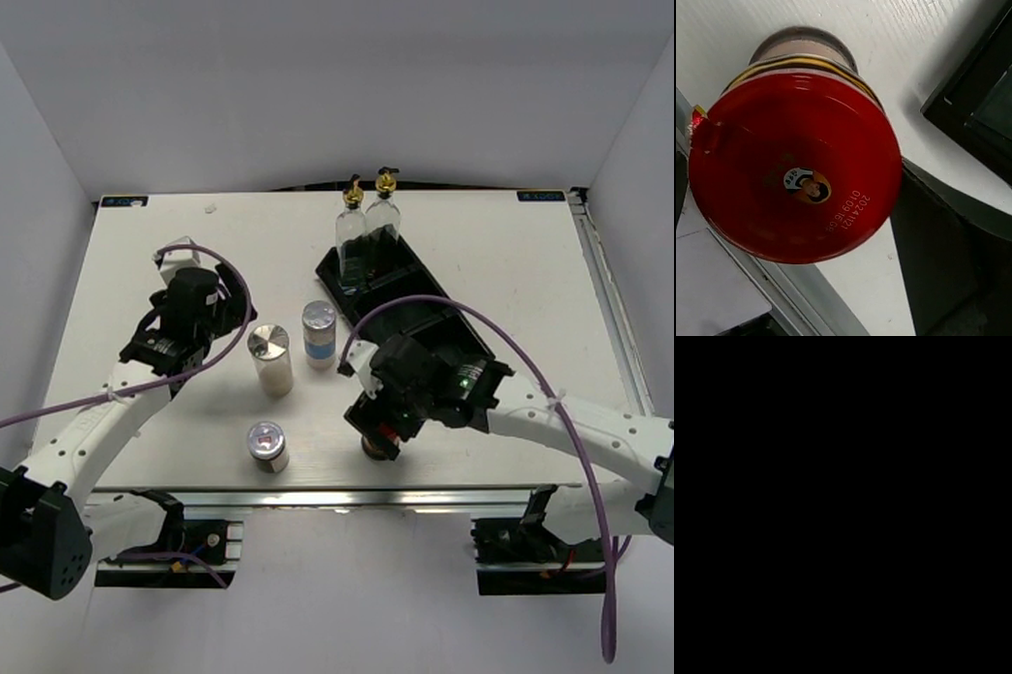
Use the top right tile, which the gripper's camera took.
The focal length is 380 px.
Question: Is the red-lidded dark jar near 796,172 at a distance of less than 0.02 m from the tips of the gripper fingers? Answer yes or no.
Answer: No.

